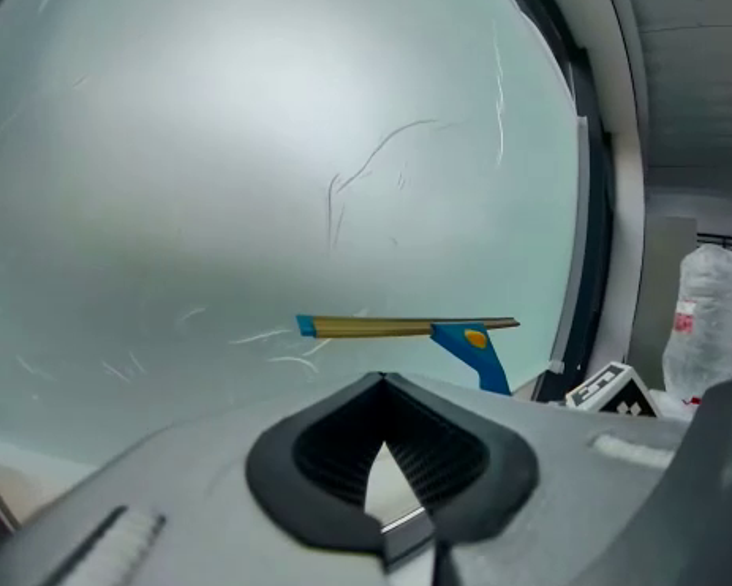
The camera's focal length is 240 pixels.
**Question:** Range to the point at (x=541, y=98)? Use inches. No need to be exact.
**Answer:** The depth is 19in.

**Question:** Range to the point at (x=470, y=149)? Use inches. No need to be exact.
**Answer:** The depth is 13in.

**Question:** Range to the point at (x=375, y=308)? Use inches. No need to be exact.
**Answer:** The depth is 12in.

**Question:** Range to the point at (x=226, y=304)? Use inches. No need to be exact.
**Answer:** The depth is 8in.

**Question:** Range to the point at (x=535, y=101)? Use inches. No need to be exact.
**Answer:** The depth is 18in.

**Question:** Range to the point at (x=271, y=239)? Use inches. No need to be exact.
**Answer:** The depth is 8in.

